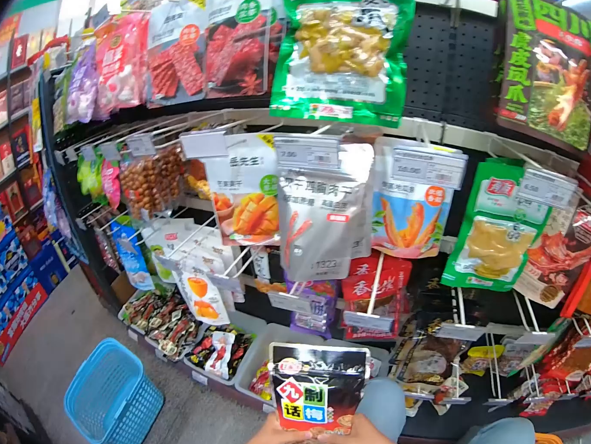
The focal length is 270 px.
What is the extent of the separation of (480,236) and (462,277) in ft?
0.30

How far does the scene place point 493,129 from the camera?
41.6cm

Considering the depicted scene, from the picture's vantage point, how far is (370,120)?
346 mm

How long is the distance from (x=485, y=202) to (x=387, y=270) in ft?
0.93

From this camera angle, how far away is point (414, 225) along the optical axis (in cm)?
46.3

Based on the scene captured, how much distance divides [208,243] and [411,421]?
0.94 metres

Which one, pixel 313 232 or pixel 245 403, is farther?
pixel 245 403

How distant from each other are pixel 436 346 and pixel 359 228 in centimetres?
30.4

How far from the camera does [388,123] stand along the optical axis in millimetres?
336

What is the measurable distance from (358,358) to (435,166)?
30.0 centimetres

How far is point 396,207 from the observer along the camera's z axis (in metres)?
0.47

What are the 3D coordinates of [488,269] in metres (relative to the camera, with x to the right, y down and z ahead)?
(0.324, 0.081, 0.361)

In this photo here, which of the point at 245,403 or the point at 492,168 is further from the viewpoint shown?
the point at 245,403

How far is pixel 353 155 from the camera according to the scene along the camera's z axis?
372mm

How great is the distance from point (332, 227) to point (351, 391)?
0.843ft

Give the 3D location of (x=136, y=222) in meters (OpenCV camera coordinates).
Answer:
(-0.419, -0.004, 0.606)

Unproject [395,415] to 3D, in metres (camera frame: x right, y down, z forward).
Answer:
(0.198, 0.423, 0.437)

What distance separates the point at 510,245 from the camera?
1.055ft

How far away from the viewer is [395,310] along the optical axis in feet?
1.98

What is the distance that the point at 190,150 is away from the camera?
372 millimetres
